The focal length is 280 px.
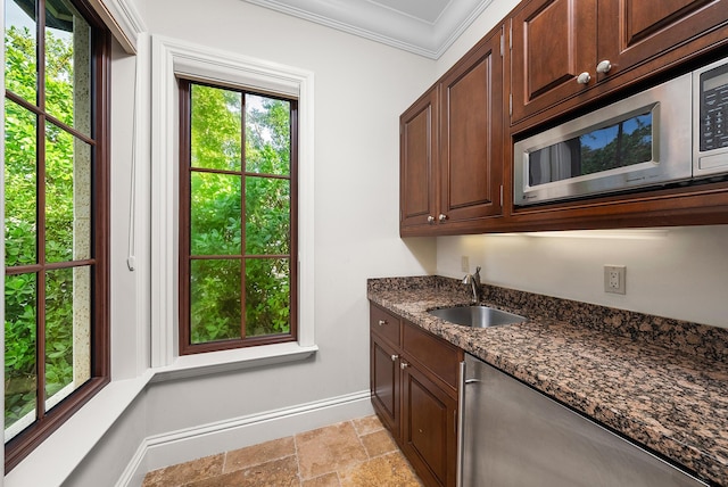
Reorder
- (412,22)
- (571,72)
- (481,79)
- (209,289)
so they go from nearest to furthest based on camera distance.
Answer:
(571,72) < (481,79) < (209,289) < (412,22)

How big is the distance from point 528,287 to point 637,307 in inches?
18.6

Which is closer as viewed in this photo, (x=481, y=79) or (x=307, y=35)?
(x=481, y=79)

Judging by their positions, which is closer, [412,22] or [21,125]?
[21,125]

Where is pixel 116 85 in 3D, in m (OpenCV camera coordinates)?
(-1.24, -0.79, 1.40)

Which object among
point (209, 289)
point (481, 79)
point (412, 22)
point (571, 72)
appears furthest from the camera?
point (412, 22)

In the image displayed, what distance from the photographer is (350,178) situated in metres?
1.99

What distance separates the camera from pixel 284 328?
6.35 ft

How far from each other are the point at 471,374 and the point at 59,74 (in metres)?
2.02

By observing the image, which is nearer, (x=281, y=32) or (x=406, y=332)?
(x=406, y=332)

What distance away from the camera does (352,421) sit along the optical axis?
195 centimetres

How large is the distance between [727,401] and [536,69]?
1113mm

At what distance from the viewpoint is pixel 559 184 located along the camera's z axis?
0.99 meters

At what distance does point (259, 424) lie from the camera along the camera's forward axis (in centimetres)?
175

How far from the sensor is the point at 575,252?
4.19 feet

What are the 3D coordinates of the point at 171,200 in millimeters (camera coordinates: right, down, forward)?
(-1083, -240, 1568)

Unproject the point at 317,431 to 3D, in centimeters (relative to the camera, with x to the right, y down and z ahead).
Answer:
(-30, 124, 184)

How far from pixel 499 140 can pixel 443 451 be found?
4.52ft

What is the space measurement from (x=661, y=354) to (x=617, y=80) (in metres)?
0.88

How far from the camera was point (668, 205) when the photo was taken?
721 millimetres

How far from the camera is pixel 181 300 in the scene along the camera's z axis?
169 cm

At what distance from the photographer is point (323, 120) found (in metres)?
1.91

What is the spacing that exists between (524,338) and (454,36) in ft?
6.94
